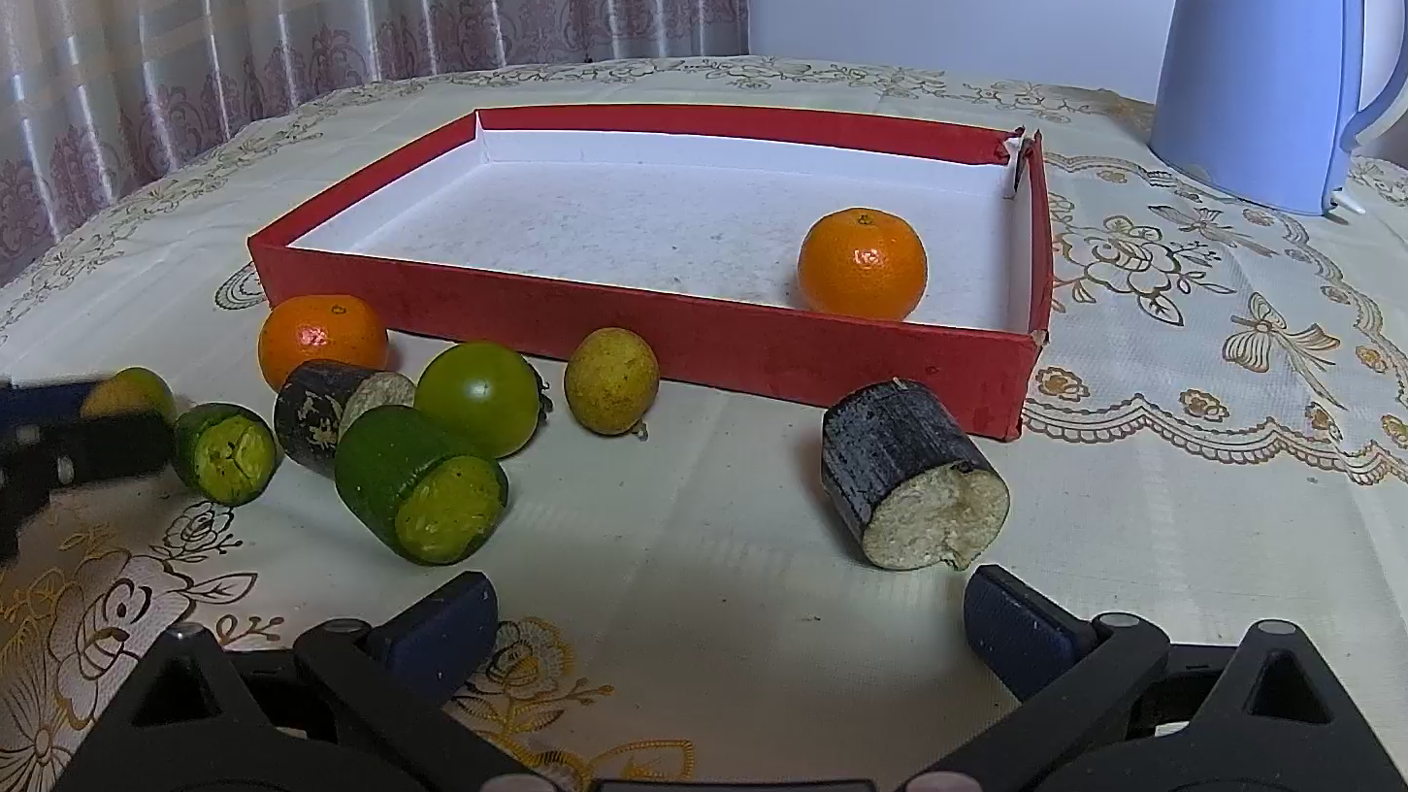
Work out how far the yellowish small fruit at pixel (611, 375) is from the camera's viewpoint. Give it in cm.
19.6

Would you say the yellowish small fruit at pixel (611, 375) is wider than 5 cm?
no

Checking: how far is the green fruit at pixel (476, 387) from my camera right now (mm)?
187

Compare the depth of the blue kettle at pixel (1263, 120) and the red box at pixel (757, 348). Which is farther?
blue kettle

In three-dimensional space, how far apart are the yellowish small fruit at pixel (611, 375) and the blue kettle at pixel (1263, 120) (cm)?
43.6

